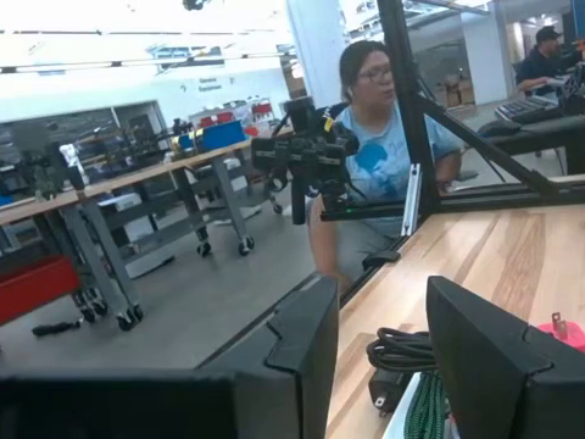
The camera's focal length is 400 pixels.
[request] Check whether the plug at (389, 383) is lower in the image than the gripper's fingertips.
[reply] Yes.
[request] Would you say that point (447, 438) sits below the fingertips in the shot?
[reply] Yes.
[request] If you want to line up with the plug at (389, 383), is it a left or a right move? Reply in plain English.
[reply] Measured against the claw, the plug at (389, 383) lies right.
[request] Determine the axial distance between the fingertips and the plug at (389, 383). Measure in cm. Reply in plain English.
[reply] The gripper's remaining advance to be level with the plug at (389, 383) is 17 cm.
